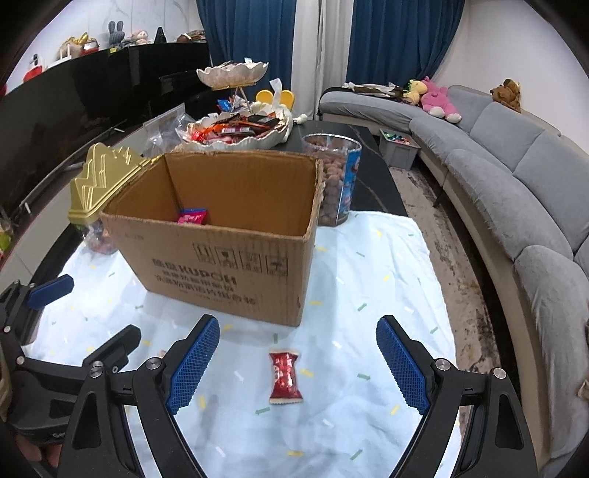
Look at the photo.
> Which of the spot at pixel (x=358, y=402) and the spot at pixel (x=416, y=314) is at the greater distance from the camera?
The spot at pixel (x=416, y=314).
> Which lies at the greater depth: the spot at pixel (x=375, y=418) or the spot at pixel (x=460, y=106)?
The spot at pixel (x=460, y=106).
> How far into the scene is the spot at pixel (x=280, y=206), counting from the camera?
Approx. 31.3 cm.
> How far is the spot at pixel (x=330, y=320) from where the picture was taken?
Approx. 27.3 cm.
